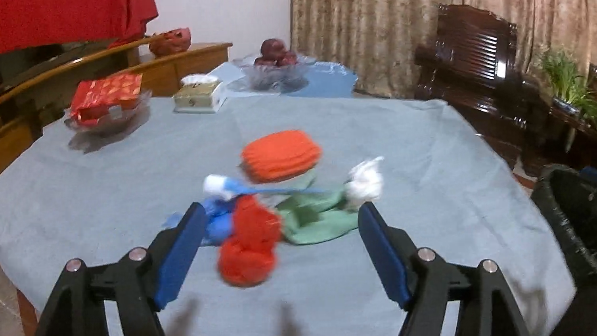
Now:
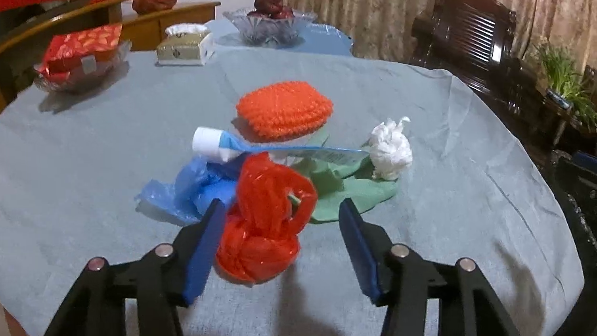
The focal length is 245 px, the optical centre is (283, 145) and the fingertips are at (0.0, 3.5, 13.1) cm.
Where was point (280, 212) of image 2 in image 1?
[257, 234]
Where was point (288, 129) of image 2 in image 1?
[282, 172]
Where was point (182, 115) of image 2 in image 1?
[197, 159]
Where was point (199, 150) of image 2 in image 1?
[209, 192]
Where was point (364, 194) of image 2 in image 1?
[338, 223]
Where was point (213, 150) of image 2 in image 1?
[219, 192]
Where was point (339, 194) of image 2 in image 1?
[317, 223]
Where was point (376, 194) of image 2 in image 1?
[349, 222]
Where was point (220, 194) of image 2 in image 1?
[225, 222]
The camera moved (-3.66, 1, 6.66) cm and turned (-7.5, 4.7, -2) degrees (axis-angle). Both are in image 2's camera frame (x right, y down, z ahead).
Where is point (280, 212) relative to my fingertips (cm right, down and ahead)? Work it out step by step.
In image 1: (257, 234)
Lens distortion: small
Corrected for the turn = (257, 234) rotated by (7.5, -4.7, 2) degrees = (235, 199)
Parallax in x = 235 - 280 = -45 px
Pixels from centre = 235 - 283 = -48 px
Depth = (focal length * move right - pixels from centre * move ahead) / parallax = (245 * (-3.66) - (-48) * 6.66) / (-45) = (-896.7 - (-319.68)) / (-45) = -577.02 / (-45) = 12.8 cm
Right of the camera = (x - centre x) * depth / focal length = (280 - 283) * 12.8 / 245 = -0.2 cm
Down from the camera = (y - centre y) * depth / focal length = (212 - 145) * 12.8 / 245 = 3.5 cm
Offset = (right, down, depth) - fingertips = (-0.2, 3.5, 12.8) - (0.0, 3.5, 13.1) = (-0.2, 0.0, -0.3) cm
Is that point where the fingertips would close? yes
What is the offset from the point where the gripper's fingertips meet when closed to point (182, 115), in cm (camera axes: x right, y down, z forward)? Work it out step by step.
In image 1: (197, 159)
Lens distortion: small
Corrected for the turn = (197, 159) rotated by (7.5, -4.7, 2) degrees = (174, 123)
Parallax in x = 174 - 182 = -8 px, too small to triangulate
Depth by eye: about 32.7 cm
Right of the camera: about -14.4 cm
Down from the camera: about -4.3 cm
Offset = (right, down, depth) - fingertips = (-14.4, -4.3, 32.7) - (0.0, 3.5, 13.1) = (-14.4, -7.8, 19.6) cm
Is that point where the fingertips would close? no
